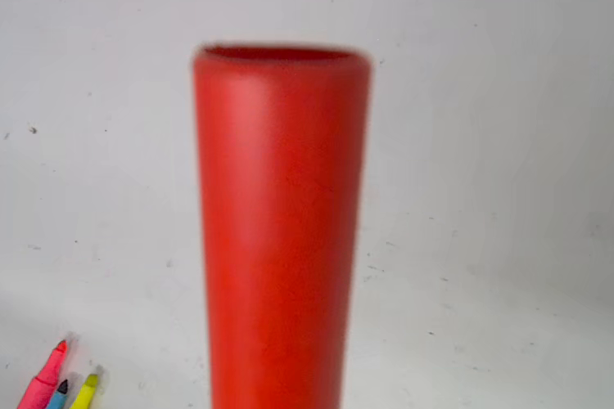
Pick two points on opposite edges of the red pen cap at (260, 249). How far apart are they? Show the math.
True size: about 1.4 cm
Opposite edges: (205, 249), (354, 249)
Size in the image = 354 - 205 = 149 px
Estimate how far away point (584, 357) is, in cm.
25.8
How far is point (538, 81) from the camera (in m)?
0.297
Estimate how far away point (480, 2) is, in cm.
31.9
